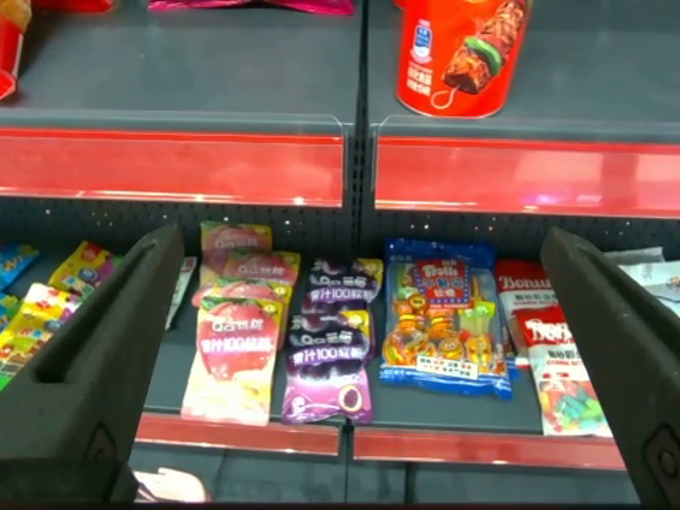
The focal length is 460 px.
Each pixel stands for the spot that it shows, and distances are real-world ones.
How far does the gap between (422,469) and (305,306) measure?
0.46 metres

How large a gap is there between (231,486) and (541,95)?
83.2 centimetres

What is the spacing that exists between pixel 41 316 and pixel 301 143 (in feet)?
1.86

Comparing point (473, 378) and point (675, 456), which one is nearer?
point (675, 456)

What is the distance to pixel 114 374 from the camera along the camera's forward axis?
8.5 cm

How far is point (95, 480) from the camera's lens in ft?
0.20

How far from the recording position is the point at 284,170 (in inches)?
10.12

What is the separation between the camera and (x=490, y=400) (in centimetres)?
56.9

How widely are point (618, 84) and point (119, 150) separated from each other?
0.30 meters

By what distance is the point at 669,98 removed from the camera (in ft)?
0.87

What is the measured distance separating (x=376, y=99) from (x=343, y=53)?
0.07 metres

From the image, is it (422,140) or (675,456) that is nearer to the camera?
(675,456)

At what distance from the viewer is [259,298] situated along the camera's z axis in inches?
24.90

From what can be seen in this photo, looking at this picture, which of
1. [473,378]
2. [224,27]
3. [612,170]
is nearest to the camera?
[612,170]

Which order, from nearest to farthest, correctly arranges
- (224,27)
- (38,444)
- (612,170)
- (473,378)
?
(38,444) < (612,170) < (224,27) < (473,378)

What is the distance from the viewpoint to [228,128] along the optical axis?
0.25 meters

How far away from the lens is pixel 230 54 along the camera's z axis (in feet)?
1.05

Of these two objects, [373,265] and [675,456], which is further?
[373,265]

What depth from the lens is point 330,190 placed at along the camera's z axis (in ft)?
0.85

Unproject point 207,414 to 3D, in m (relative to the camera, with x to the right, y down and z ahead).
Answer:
(-0.161, 0.195, 0.552)

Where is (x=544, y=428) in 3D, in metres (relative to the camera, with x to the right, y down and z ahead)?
(0.246, 0.209, 0.550)

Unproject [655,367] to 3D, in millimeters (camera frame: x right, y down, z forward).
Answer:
(57, 21, 84)

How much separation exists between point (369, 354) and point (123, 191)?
409 mm
